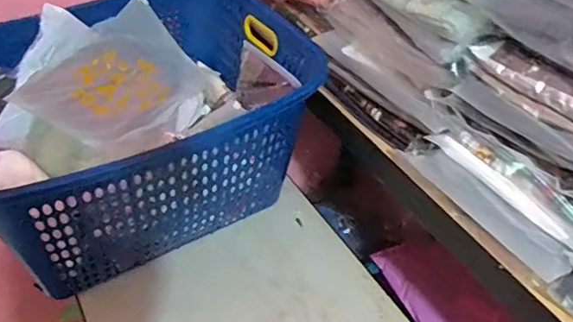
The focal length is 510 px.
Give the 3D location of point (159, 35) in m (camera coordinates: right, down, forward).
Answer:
(-0.244, -0.240, 0.966)

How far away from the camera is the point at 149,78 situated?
0.92 metres

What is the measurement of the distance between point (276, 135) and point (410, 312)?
0.58 metres

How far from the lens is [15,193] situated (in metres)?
0.55

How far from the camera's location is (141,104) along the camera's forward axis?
2.786ft

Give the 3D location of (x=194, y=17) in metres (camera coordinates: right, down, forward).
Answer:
(-0.186, -0.285, 1.012)

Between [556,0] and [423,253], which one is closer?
[556,0]

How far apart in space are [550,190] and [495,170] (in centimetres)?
7.6

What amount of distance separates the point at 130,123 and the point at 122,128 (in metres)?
0.01

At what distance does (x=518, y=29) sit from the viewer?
24.73 inches

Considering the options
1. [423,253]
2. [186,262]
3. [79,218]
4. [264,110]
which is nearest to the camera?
[79,218]

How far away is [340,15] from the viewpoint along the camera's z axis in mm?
883

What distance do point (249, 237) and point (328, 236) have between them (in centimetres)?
14.6

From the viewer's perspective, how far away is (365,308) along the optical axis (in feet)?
2.64

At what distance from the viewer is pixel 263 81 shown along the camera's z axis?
2.925 feet

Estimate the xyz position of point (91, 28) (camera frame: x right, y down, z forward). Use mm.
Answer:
(-348, -235, 885)

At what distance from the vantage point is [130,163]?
2.020 feet

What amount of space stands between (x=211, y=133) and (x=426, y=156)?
32.1 cm

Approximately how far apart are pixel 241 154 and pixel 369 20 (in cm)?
29.1

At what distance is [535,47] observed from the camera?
61.5cm

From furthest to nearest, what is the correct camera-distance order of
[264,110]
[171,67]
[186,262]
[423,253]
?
[423,253] > [171,67] > [186,262] > [264,110]

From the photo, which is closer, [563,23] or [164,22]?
[563,23]

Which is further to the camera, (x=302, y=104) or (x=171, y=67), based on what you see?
(x=171, y=67)
